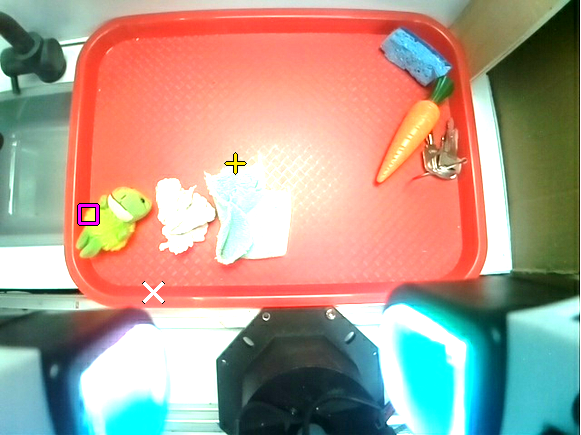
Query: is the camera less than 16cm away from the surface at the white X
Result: Nope.
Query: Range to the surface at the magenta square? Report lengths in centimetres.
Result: 27.9
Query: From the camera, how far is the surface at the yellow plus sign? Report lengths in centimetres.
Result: 30.3
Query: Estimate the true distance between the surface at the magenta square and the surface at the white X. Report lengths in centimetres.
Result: 9.7
